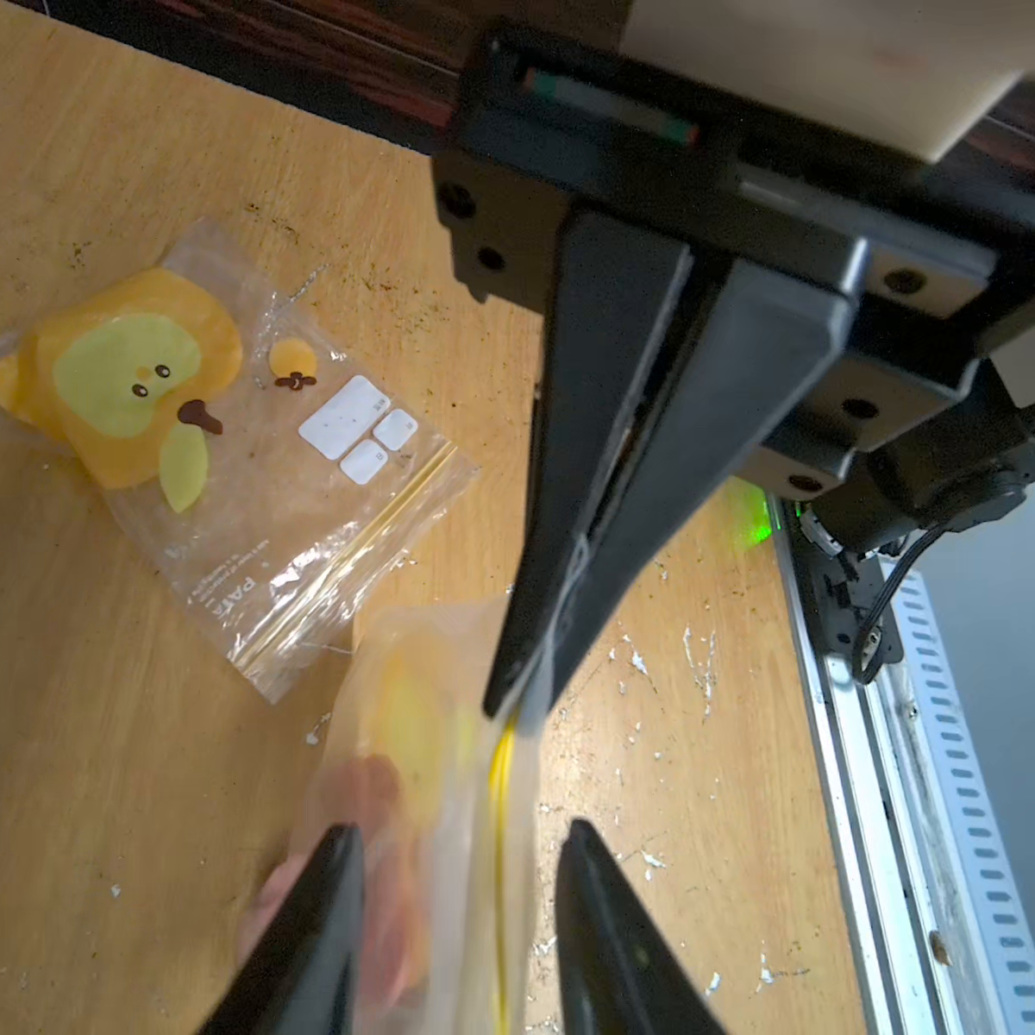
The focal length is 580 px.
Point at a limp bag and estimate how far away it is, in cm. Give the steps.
Location: (272, 476)
Endpoints: (90, 299), (372, 584)
Size in pixels = √((372 - 90)² + (584 - 299)²) = 401 px
Actual size ≈ 20.5 cm
Distance from the camera = focal length · actual size / size in pixels = 580 · 20.5 / 401 = 29.7 cm
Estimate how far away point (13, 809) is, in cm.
23.3
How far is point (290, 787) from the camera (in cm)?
26.7
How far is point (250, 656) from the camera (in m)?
0.282
